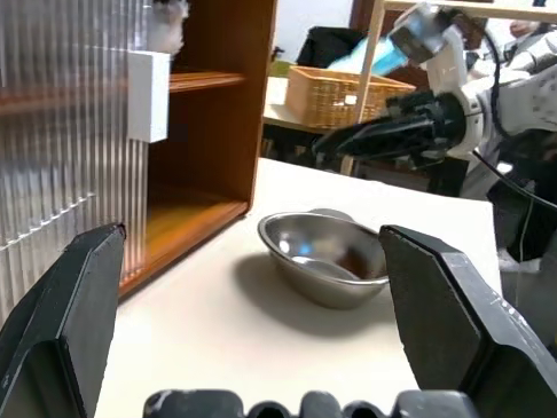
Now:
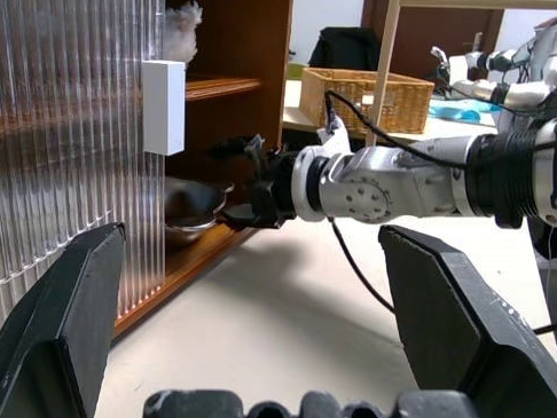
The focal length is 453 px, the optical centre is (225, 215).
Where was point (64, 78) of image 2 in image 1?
[53, 64]
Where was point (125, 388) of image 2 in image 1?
hidden
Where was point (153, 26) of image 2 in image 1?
[140, 18]
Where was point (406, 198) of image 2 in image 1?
moved
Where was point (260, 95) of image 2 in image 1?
[243, 90]
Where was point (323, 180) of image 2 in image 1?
moved
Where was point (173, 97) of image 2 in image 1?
[157, 87]
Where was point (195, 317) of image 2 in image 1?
[172, 300]
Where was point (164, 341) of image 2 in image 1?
[141, 321]
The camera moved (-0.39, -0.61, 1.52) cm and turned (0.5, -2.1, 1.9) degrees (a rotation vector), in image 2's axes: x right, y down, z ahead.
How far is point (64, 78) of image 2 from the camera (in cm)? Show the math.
In image 1: (53, 64)
Lens distortion: small
With the camera's turn undone = (53, 64) rotated by (-0.5, 2.1, -1.9) degrees = (67, 76)
Shift in x = 67 - 64 = 3 px, too small to triangulate
Depth by eye ≈ 23.1 cm
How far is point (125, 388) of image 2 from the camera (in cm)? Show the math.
In image 1: hidden, so can't triangulate
Depth by eye ≈ 27.6 cm
